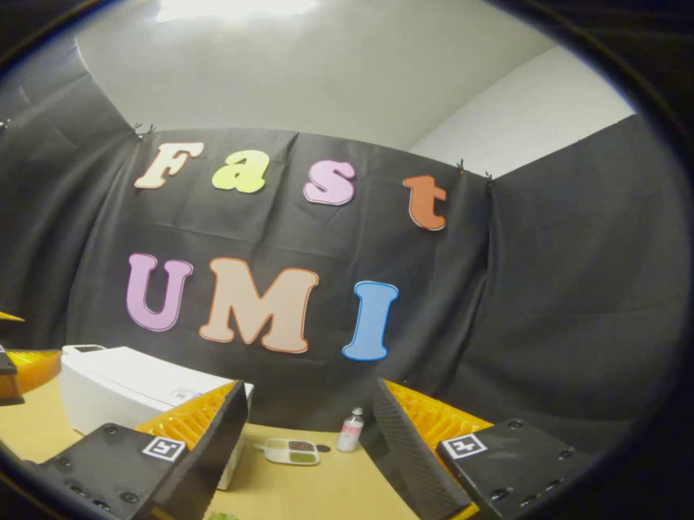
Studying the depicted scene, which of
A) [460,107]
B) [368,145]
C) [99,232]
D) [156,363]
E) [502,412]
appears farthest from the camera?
[460,107]

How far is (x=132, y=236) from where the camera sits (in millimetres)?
715

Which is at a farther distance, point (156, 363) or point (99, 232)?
point (99, 232)

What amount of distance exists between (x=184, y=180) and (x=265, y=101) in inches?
52.92

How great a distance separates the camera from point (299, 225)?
35.30 inches

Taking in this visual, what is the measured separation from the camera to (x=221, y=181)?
0.867 meters

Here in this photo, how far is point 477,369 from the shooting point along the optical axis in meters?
0.788

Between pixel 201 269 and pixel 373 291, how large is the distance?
0.612 metres

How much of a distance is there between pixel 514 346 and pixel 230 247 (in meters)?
1.063

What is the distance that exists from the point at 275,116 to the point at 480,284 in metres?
2.075

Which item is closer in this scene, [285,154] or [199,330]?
[199,330]

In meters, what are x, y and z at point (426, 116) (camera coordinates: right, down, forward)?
(0.701, -1.336, 1.716)

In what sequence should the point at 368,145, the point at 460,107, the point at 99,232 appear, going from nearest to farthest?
the point at 99,232
the point at 368,145
the point at 460,107

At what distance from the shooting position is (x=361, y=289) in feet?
2.901

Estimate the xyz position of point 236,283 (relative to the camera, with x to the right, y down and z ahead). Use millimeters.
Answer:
(-370, 86, 794)

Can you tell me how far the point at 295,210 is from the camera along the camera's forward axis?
90.9 centimetres

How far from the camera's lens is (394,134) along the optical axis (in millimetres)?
2028

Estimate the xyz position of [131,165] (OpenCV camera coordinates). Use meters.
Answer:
(-0.937, -0.518, 0.760)

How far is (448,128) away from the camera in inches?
64.80

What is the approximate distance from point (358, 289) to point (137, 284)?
2.660ft

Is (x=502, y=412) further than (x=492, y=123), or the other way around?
(x=492, y=123)

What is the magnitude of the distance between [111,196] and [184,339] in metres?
0.784

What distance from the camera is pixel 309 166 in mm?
978
